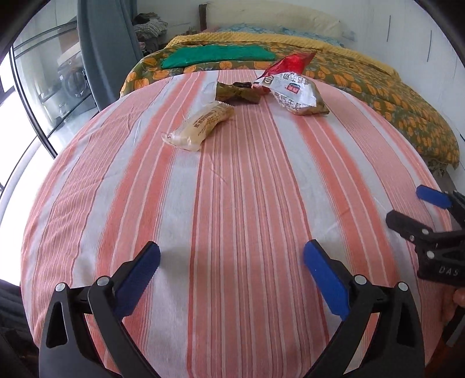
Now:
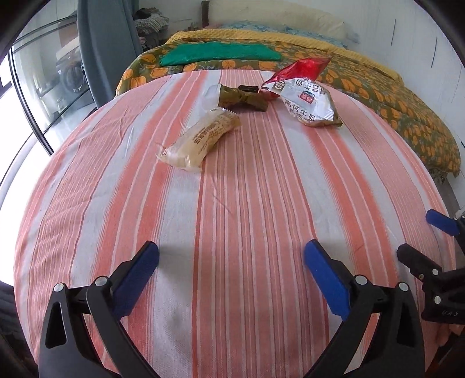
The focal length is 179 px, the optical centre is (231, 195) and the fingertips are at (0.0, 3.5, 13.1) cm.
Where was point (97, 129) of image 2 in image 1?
[106, 124]
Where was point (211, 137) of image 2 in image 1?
[208, 123]
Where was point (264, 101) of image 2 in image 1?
[257, 95]
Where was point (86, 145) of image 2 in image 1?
[96, 138]
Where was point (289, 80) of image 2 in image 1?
[277, 75]
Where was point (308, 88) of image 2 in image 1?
[294, 81]
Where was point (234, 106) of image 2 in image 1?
[229, 99]
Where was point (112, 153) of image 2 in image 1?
[121, 142]
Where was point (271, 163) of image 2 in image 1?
[261, 144]
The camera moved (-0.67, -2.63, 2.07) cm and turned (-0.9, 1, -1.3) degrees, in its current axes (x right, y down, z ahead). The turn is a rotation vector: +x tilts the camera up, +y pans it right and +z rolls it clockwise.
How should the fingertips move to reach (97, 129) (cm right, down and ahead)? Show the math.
Match in image 1: (106, 124)
Lens distortion: too large to triangulate
Depth ≈ 20.3 cm
Right of the camera ≈ -20.8 cm
Down from the camera ≈ -10.1 cm
From the fingertips = (right, down, depth) − fingertips = (-20.8, -10.1, 20.3) − (0.0, 3.5, 13.1) = (-20.8, -13.6, 7.2) cm
Is that point where the fingertips would close? no
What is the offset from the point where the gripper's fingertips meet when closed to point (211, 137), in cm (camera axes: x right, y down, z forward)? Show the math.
Match in image 1: (208, 123)
Lens distortion: too large to triangulate
Depth ≈ 14.7 cm
Right of the camera ≈ -1.8 cm
Down from the camera ≈ -4.9 cm
From the fingertips = (right, down, depth) − fingertips = (-1.8, -4.9, 14.7) − (0.0, 3.5, 13.1) = (-1.8, -8.4, 1.6) cm
Is that point where the fingertips would close? no
